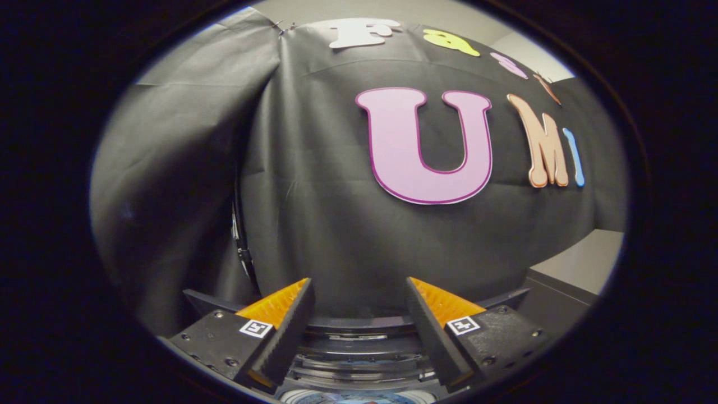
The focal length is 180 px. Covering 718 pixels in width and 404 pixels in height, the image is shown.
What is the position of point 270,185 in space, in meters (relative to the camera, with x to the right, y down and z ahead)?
(-0.177, -0.053, 0.316)

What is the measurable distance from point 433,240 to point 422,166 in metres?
0.179

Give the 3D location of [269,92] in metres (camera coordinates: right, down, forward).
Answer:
(-0.221, -0.316, 0.305)

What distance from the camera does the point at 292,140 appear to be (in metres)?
0.343

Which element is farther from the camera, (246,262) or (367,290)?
(367,290)

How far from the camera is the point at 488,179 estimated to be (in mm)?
333

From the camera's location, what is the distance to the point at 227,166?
27.6 cm

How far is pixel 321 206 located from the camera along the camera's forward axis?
1.195ft

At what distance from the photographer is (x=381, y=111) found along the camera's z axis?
0.333 meters

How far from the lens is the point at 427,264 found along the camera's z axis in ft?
1.205

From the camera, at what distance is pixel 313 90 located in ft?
1.120

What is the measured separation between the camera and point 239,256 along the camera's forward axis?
30.0cm

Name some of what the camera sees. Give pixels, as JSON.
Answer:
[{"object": "washing machine", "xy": [359, 348]}]

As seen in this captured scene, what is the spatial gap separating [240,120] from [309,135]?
16.2cm

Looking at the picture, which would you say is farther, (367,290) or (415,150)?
(367,290)

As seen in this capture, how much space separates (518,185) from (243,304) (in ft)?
2.291

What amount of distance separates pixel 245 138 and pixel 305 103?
162 mm

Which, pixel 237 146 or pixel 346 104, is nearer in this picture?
pixel 237 146
